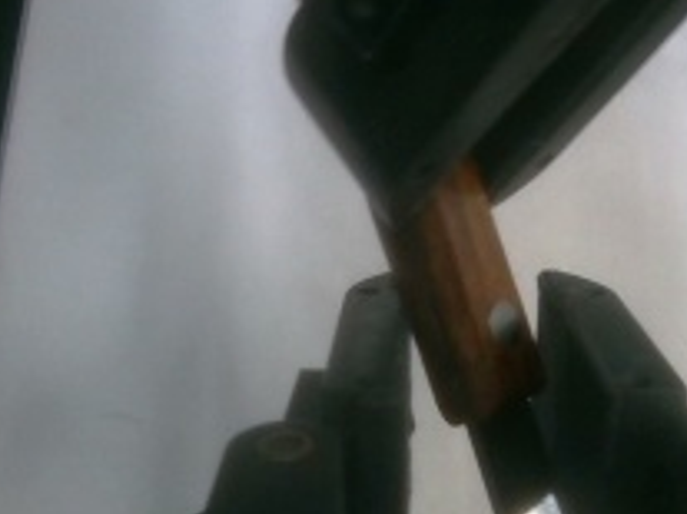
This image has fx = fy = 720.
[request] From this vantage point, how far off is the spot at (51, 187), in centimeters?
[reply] ~12.3 centimeters
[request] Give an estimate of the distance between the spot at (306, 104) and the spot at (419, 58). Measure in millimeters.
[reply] ~18 millimeters
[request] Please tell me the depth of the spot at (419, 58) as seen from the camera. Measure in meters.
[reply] ~0.070 meters
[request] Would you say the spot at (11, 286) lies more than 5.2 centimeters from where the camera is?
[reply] Yes
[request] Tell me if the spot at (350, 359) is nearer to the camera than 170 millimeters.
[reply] Yes
